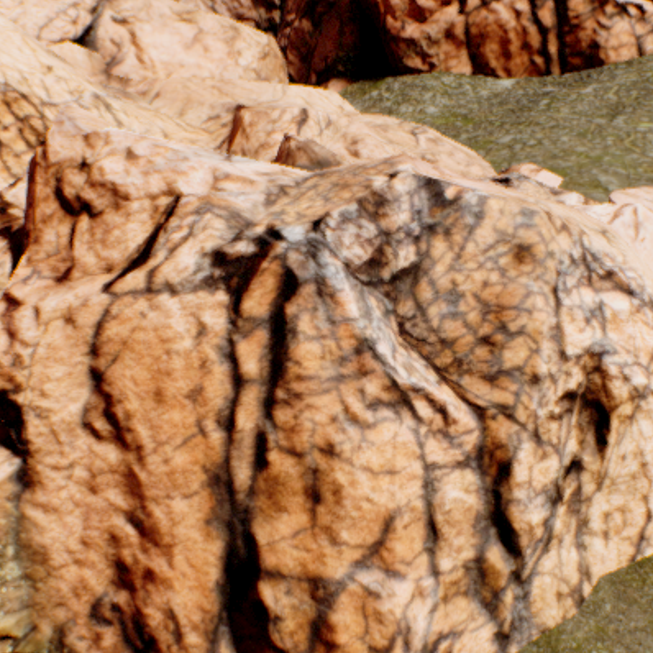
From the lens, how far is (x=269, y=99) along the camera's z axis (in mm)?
28741

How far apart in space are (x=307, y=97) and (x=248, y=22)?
40.9 m

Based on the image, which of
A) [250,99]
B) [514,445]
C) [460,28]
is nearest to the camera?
[514,445]

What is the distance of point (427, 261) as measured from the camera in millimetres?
9687

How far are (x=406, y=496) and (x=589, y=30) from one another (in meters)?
45.1

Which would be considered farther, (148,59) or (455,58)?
(455,58)

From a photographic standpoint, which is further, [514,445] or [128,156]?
[128,156]

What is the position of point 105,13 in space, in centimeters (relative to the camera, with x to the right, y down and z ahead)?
(-1406, -2044, 3844)

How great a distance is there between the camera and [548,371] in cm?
837

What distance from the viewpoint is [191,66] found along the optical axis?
38.9 meters

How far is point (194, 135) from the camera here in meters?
27.1

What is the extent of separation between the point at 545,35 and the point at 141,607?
4702cm

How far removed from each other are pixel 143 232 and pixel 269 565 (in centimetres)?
677

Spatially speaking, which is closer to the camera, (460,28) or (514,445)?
(514,445)

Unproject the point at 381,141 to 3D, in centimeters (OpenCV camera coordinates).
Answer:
(264, -826, 2403)

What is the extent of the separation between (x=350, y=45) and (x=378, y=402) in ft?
164

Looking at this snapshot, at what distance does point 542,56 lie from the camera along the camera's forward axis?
41469 mm

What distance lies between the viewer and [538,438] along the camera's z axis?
8.20 m

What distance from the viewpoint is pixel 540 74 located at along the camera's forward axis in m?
42.1

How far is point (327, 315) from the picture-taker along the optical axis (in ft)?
28.1

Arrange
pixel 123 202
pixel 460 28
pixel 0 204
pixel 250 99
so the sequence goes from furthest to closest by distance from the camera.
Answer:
pixel 460 28, pixel 250 99, pixel 0 204, pixel 123 202

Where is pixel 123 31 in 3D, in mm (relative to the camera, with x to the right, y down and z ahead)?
(-13066, -19516, 38705)

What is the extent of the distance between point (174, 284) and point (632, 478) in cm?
919
